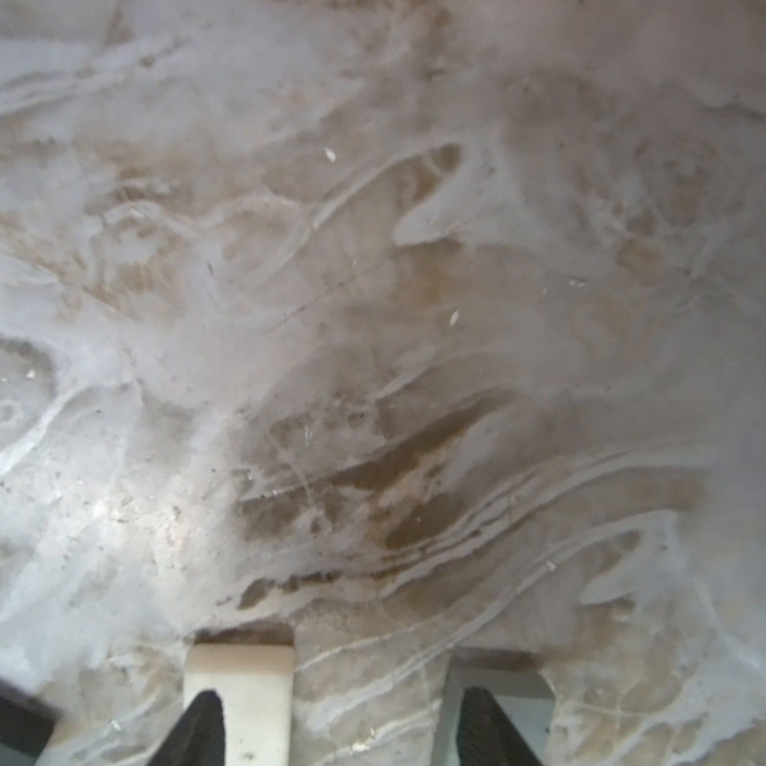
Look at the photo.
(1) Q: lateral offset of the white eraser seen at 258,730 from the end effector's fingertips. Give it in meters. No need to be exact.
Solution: Left: 0.02m
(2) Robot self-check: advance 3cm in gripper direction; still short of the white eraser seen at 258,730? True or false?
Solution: False
